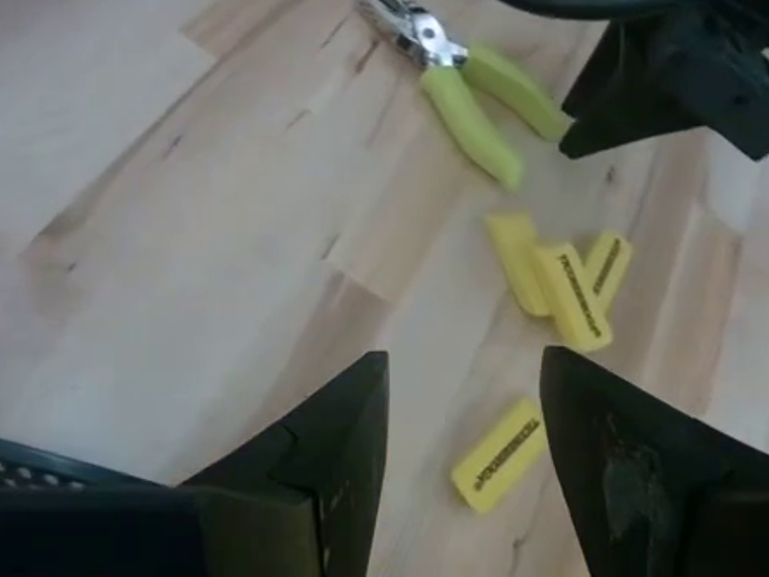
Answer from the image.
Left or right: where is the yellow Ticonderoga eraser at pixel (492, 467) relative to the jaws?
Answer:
right
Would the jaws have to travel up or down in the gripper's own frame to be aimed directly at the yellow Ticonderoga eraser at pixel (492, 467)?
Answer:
down
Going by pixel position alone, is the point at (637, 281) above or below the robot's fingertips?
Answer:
above
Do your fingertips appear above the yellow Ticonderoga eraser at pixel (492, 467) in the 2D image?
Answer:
yes
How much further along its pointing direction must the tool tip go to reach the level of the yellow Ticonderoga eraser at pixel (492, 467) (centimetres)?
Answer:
9.6 centimetres
